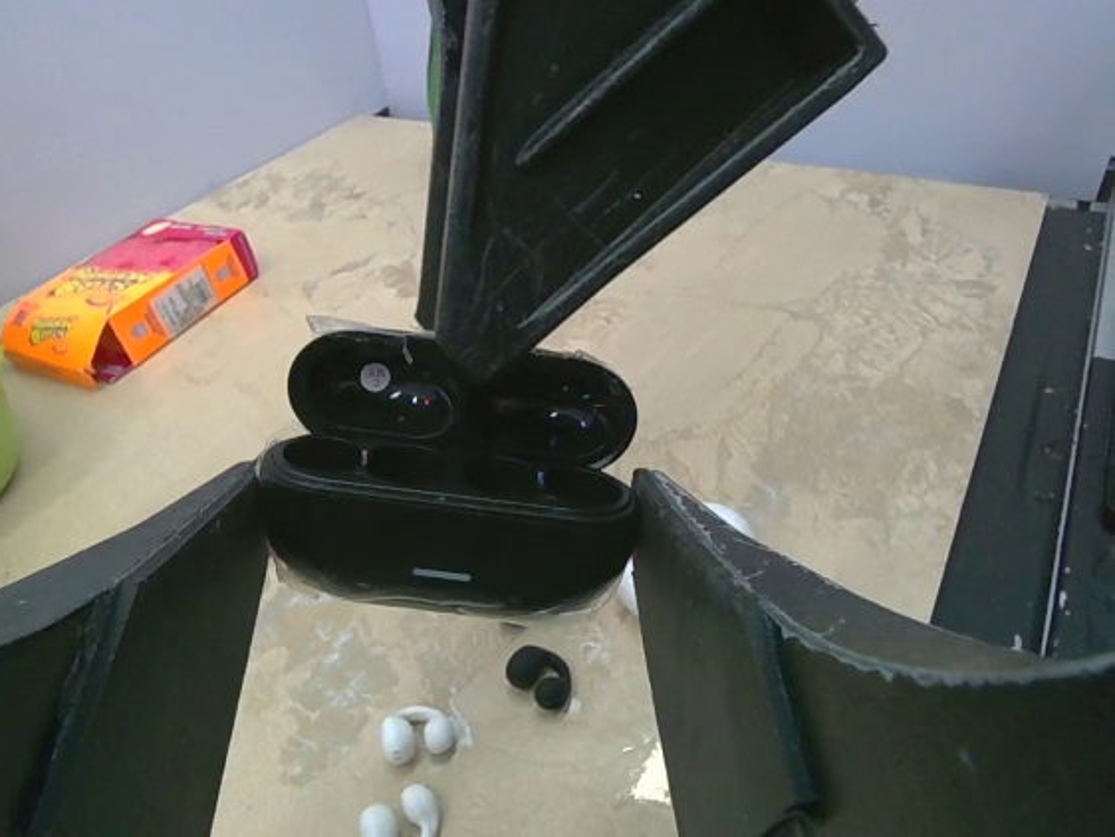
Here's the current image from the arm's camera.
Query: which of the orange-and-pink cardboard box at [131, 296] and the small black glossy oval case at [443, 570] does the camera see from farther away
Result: the orange-and-pink cardboard box
